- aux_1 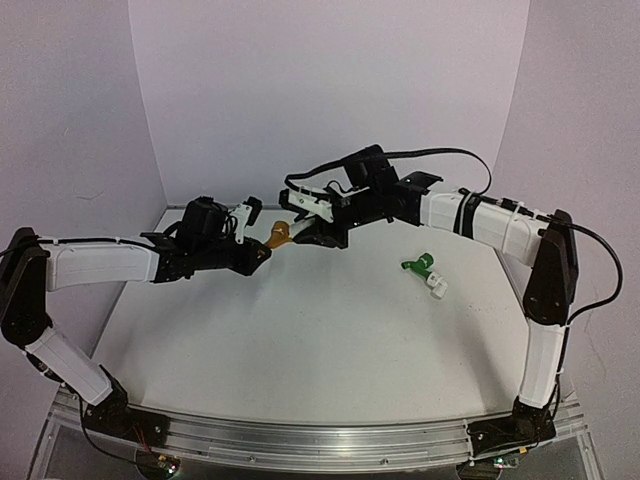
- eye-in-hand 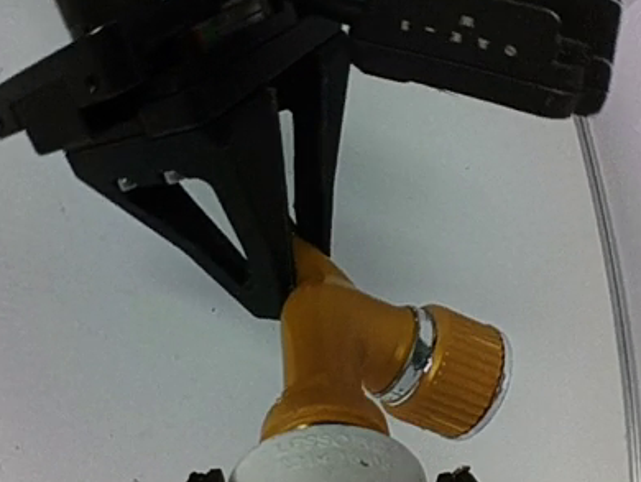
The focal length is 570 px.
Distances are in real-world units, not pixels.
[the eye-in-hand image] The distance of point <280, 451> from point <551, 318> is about 42.6 cm.
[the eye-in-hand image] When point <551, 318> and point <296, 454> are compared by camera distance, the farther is point <551, 318>.
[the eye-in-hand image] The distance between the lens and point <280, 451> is 9.5 cm.
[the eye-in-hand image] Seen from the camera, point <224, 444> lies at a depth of 31.8 cm.
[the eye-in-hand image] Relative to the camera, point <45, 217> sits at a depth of 32.4 cm.
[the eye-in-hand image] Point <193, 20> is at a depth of 11.4 cm.
